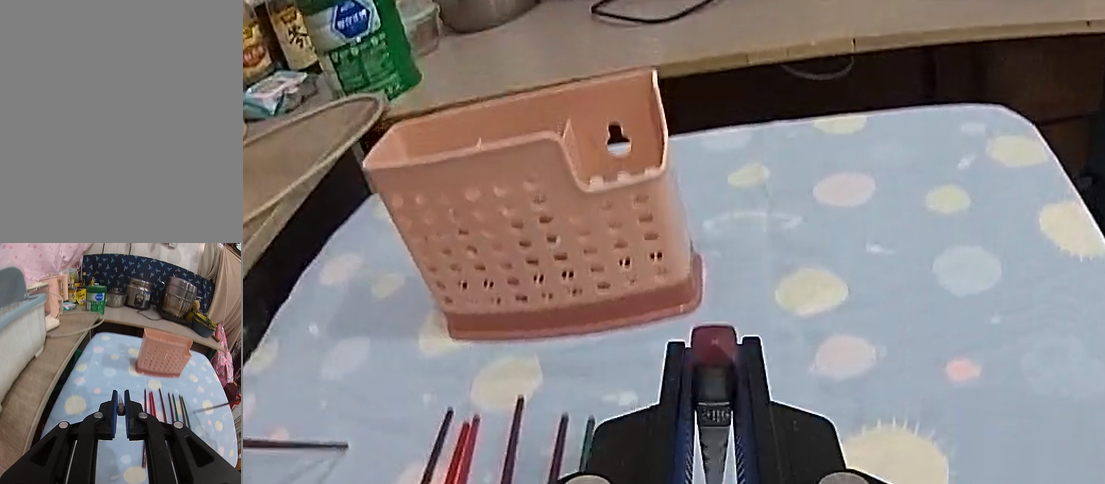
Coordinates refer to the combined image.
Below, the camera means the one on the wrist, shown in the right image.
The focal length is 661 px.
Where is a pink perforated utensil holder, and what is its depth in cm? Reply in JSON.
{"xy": [540, 220], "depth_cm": 38.3}
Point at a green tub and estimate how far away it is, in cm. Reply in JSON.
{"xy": [354, 24], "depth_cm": 70.2}
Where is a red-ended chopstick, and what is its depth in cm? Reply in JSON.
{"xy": [713, 342], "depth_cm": 11.4}
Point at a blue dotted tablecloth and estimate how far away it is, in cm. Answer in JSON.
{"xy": [924, 254], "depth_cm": 42.6}
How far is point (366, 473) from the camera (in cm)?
34.8
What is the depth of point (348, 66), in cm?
72.3
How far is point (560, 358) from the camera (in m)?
0.409
